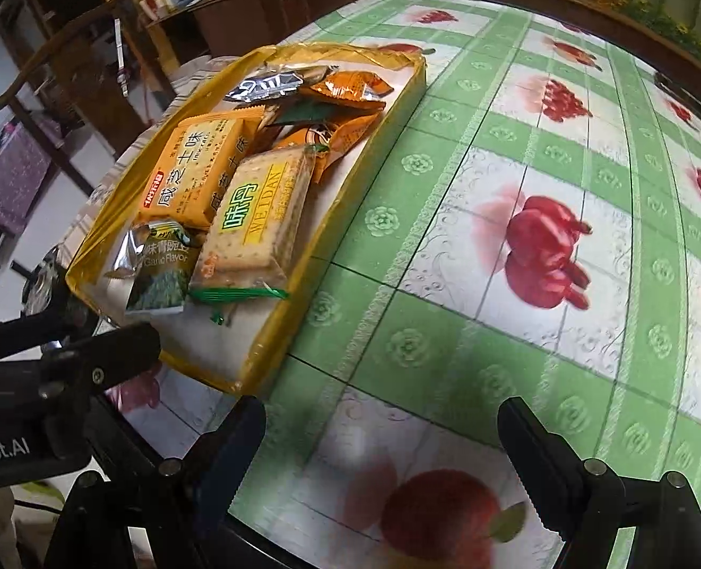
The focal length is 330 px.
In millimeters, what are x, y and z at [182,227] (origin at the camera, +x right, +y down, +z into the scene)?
(-99, -35, 172)

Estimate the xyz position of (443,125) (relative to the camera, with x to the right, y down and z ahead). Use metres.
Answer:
(0.073, -0.132, 0.238)

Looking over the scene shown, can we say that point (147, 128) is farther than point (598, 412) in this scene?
Yes

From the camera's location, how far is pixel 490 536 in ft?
0.375

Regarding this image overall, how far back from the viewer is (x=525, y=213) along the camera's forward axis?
191 mm

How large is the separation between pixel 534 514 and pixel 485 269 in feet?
0.461

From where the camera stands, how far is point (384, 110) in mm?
245

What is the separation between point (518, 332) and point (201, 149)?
22.8 centimetres

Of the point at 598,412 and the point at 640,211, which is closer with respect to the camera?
the point at 598,412

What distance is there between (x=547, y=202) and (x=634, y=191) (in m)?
0.100

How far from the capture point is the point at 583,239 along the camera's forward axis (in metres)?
0.176

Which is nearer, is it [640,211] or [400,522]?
[400,522]

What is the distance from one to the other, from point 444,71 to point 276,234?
0.270m

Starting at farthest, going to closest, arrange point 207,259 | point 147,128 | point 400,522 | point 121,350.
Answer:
point 147,128 > point 207,259 > point 400,522 > point 121,350

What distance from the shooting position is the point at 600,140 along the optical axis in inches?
8.46

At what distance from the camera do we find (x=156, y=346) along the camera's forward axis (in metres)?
0.111

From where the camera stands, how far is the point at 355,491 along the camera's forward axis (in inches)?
5.39

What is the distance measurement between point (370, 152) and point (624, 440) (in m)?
0.228

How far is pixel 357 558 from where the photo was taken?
12.0cm

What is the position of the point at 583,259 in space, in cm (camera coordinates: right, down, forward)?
(14.8, -1.9, 17.0)

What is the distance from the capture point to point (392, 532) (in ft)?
0.408

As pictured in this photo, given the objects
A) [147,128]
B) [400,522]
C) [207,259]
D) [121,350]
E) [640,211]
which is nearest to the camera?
[121,350]

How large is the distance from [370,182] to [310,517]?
0.662 ft
